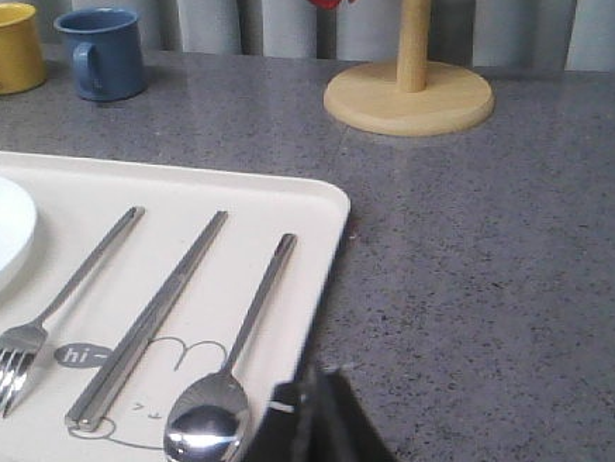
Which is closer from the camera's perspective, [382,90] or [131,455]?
[131,455]

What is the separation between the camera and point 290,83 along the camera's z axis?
2.173 ft

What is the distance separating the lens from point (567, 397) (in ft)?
1.08

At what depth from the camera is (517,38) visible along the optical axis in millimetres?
679

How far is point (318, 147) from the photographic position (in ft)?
1.81

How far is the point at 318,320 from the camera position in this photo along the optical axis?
380 mm

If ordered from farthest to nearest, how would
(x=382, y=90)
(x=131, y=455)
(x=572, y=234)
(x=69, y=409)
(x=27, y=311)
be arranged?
1. (x=382, y=90)
2. (x=572, y=234)
3. (x=27, y=311)
4. (x=69, y=409)
5. (x=131, y=455)

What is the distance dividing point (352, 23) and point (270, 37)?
0.285ft

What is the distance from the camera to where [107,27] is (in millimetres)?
658

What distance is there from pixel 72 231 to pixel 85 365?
0.13 meters

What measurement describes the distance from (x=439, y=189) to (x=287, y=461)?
0.42 metres

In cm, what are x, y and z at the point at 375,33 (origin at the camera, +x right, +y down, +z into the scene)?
(6.9, -20.2, 71.4)

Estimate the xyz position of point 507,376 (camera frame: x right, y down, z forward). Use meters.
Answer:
(0.098, 0.072, 0.342)

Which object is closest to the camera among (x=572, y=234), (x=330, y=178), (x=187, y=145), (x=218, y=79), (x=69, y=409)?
(x=69, y=409)

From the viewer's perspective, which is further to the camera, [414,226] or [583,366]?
[414,226]

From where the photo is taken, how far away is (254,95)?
0.64 m

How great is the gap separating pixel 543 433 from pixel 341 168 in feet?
0.87

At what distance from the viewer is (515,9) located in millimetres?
664

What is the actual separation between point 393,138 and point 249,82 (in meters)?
0.18

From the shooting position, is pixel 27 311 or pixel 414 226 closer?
pixel 27 311

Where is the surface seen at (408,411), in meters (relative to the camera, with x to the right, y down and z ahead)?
(0.047, 0.085, 0.324)

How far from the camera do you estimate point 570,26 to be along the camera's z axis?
666 mm

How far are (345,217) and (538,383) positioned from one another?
0.16m
